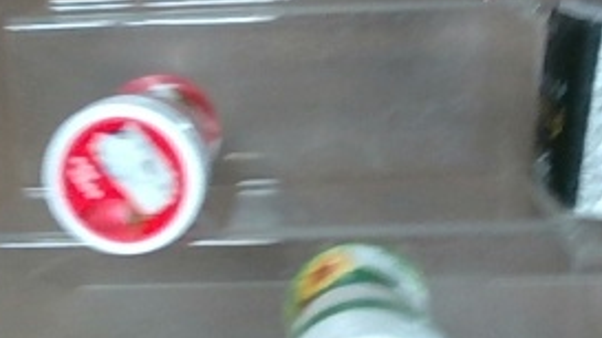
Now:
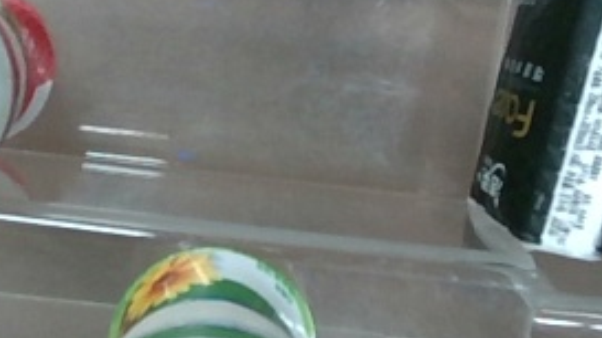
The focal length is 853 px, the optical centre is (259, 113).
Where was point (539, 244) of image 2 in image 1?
[578, 209]
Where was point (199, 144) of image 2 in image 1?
[323, 154]
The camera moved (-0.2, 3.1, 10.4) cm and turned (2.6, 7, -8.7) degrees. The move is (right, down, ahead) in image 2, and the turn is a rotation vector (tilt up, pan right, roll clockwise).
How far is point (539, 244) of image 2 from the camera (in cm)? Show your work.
Match in image 1: (578, 209)
Lens distortion: small
Without the rotation = (578, 209) rotated by (-2.6, -7, 8.7) degrees = (446, 282)
Disparity in x = 446 - 539 = -93 px
Pixels from centre = 446 - 259 = 187 px
Depth = (focal length * move right - pixels from centre * move ahead) / disparity = (853 * (-0.2) - 187 * 10.4) / (-93) = (-170.6 - 1944.8) / (-93) = -2115.4 / (-93) = 22.7 cm
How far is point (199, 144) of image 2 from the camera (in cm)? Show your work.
Match in image 1: (323, 154)
Lens distortion: small
Without the rotation = (323, 154) rotated by (-2.6, -7, 8.7) degrees = (209, 194)
Disparity in y = 194 - 144 = 50 px
Pixels from centre = 194 - 113 = 81 px
Depth = (focal length * move down - pixels from centre * move ahead) / disparity = (853 * 3.1 - 81 * 10.4) / 50 = (2644.3 - 842.4) / 50 = 1801.9 / 50 = 36.0 cm
